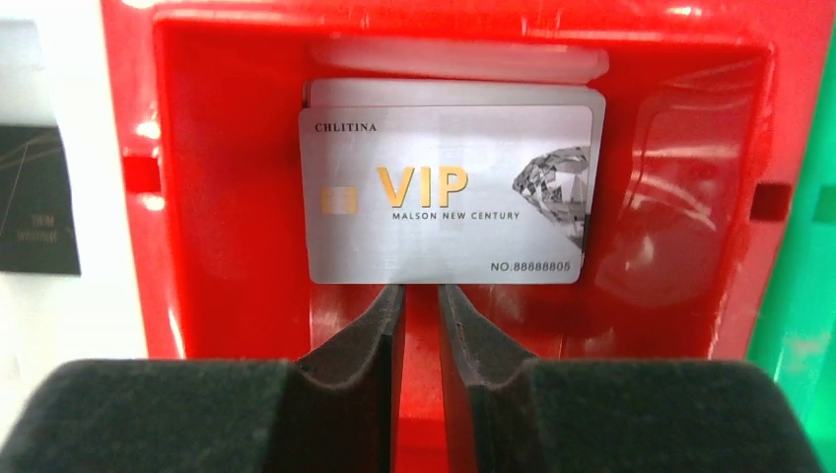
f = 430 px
Placing a thin print of this photo face up on a lightbox and looking down, which side would the black card at pixel (38, 250) appear on: right or left?
Answer:
Left.
If the gripper must move toward the black card at pixel (38, 250), should it shift left or right in this view?
Answer:
Left.
